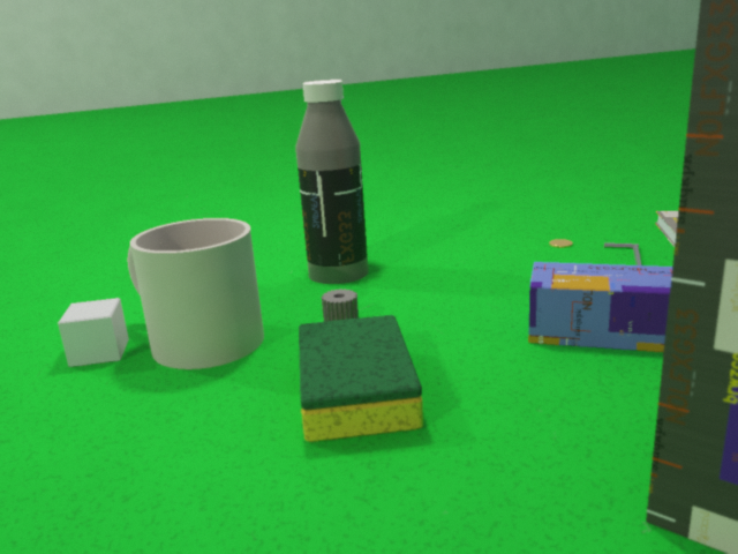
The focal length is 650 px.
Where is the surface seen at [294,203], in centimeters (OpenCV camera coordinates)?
(-9.1, -8.9, 79.5)

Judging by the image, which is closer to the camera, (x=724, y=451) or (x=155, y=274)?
(x=724, y=451)

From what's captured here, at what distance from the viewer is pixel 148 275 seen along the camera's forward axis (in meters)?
0.390

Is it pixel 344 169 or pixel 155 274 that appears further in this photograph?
pixel 344 169

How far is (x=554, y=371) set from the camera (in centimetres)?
37.4

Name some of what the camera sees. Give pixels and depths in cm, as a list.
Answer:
- sponge [356,379]: 33.0 cm
- block [93,332]: 41.2 cm
- mug [197,291]: 38.8 cm
- bottle [331,188]: 50.1 cm

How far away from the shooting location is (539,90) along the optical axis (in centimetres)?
193.7

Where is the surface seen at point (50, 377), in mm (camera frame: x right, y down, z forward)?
(-198, 63, 405)

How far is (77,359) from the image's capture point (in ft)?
1.364

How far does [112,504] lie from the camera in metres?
0.288

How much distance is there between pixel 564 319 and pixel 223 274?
0.208m

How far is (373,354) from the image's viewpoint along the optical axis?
353mm

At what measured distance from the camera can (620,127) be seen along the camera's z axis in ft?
3.903

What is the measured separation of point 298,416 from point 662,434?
0.181 metres

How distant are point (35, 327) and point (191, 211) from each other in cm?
32.9

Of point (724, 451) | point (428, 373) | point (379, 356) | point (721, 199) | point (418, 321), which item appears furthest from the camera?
point (418, 321)

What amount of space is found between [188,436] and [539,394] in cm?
18.6

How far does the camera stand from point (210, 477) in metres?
0.302
